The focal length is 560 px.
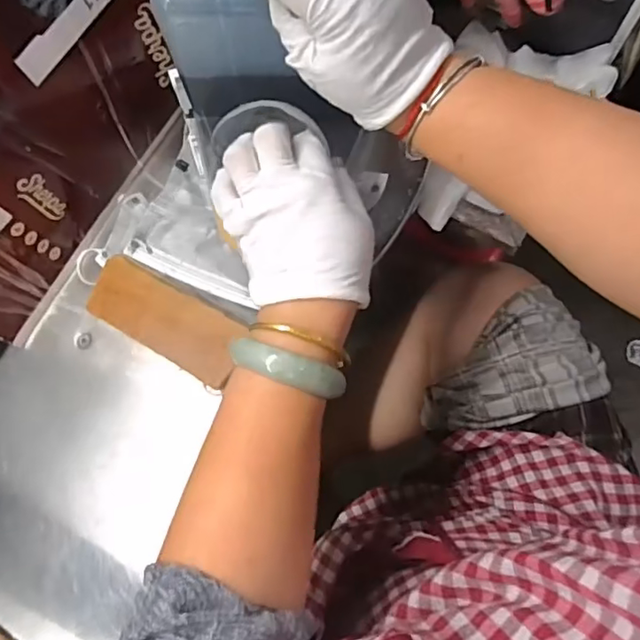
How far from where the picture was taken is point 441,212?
0.44 metres

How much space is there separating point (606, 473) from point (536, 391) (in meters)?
0.08

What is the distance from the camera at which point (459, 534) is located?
1.568 ft

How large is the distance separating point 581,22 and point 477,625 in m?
0.42

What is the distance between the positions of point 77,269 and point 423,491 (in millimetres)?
379

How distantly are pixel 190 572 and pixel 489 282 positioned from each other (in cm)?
37.0

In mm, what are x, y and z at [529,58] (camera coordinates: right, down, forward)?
(177, -222, 459)

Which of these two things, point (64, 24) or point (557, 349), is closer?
point (64, 24)

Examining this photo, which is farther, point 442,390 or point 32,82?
point 442,390

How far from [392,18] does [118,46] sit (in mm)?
253

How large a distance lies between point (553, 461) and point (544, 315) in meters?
0.13

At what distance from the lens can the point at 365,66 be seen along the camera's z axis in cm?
28.2

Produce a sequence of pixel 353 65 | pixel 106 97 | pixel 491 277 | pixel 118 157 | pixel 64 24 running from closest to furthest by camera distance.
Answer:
1. pixel 353 65
2. pixel 64 24
3. pixel 106 97
4. pixel 118 157
5. pixel 491 277

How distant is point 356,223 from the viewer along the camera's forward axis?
325mm

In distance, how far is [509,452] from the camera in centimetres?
50.4

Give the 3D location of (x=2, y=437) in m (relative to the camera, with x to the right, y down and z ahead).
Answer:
(-0.262, 0.095, 0.477)

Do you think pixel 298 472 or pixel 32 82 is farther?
pixel 32 82

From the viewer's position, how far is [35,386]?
48.1 cm

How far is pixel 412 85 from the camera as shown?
29.6cm

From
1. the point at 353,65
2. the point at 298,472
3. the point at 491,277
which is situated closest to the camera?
the point at 353,65

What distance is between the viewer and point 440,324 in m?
0.56

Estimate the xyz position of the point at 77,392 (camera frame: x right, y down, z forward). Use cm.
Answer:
(-20.0, 5.8, 47.4)

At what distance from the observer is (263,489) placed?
303 millimetres
